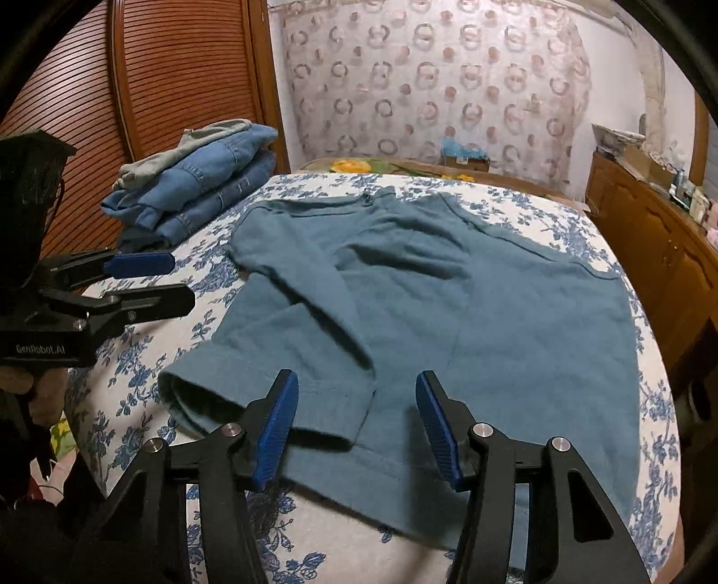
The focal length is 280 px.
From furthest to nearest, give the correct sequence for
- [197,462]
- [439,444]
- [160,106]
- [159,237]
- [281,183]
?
[160,106] > [281,183] > [159,237] > [439,444] > [197,462]

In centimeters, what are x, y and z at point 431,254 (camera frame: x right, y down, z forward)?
(6.2, -4.6, 22.4)

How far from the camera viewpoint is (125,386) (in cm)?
15.5

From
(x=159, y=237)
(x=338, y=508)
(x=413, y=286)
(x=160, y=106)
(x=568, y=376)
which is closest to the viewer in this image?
(x=338, y=508)

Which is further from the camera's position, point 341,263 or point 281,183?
point 281,183

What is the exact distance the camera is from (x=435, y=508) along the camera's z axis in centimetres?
9.8

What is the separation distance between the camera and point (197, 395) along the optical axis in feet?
0.449

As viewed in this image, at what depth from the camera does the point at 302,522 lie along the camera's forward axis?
0.100 meters

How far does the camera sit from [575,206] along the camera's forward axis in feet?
3.370

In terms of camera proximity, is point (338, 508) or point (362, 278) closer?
point (338, 508)

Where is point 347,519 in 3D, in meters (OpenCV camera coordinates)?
(-0.003, 0.093, 0.102)

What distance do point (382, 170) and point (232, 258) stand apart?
1.183 m

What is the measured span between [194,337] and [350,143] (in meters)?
2.270

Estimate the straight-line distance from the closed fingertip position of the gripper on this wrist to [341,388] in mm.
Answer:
15

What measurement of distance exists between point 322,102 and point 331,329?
2354mm

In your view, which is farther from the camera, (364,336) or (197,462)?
(364,336)

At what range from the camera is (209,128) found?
1.336ft

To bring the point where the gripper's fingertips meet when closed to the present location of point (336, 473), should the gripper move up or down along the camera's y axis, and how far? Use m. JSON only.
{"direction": "down", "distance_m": 0.037}

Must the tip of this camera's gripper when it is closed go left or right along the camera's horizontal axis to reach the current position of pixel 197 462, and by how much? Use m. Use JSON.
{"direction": "left", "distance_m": 0.046}

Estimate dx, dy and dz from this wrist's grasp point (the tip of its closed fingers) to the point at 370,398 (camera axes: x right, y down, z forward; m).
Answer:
(0.007, 0.008, 0.011)

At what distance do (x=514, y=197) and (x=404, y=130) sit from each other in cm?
186.3

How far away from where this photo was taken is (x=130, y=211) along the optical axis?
0.281 meters

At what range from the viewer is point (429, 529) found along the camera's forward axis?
0.301 feet

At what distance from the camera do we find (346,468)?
0.116 metres

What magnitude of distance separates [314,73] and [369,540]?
2.527 metres

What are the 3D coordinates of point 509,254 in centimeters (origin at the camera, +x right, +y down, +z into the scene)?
(13.9, -5.0, 22.5)

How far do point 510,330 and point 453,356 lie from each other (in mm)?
47
